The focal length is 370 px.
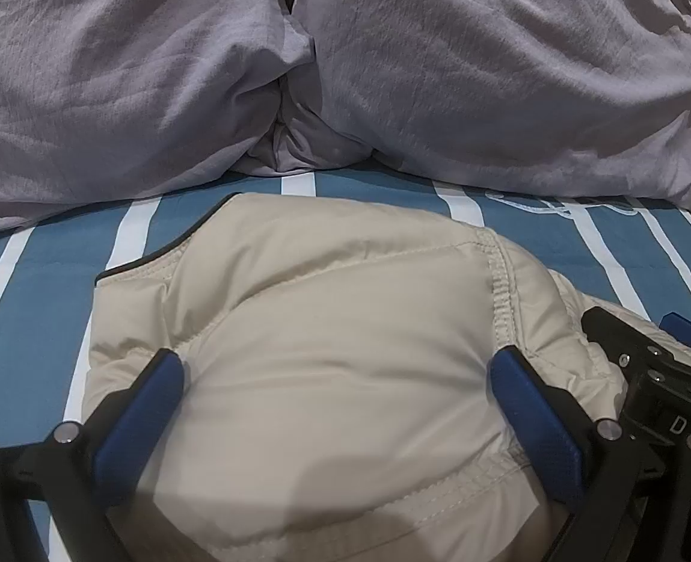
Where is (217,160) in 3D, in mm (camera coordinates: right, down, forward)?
(-106, -98, 281)

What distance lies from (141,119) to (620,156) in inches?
17.62

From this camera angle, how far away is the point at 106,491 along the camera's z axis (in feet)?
0.191

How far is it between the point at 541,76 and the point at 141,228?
0.333 m

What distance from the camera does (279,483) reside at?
0.279 ft

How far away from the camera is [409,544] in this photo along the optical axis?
0.254 feet

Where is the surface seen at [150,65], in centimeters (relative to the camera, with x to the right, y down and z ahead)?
(-14.3, -15.4, 20.9)

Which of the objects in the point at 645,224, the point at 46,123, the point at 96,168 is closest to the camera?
the point at 46,123

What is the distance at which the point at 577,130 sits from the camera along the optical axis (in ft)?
0.867

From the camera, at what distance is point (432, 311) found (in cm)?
11.2

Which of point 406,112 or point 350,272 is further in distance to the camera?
point 406,112

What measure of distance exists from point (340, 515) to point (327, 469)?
14 mm

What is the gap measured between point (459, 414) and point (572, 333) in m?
0.063

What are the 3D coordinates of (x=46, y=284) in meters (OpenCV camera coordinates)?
(-0.228, 0.008, 0.215)

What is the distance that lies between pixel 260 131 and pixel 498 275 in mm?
235

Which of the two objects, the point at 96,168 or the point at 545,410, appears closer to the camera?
the point at 545,410

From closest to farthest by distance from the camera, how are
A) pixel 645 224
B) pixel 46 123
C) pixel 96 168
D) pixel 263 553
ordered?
pixel 263 553, pixel 46 123, pixel 96 168, pixel 645 224

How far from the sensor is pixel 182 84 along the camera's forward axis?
224mm

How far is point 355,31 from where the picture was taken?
22.0 cm

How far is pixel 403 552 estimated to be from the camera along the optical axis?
0.250 feet

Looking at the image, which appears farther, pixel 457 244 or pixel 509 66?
pixel 509 66

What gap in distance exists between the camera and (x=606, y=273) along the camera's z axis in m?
0.263

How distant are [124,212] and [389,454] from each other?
283 mm
